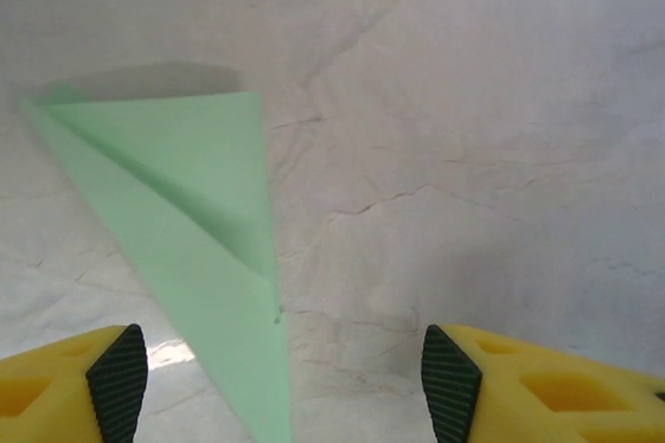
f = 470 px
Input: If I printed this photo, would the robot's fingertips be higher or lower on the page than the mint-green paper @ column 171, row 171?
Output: The robot's fingertips are lower in the photo.
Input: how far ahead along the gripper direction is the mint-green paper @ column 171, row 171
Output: Approximately 9.9 centimeters.
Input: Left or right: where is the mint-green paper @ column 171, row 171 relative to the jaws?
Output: Confirmed: left.
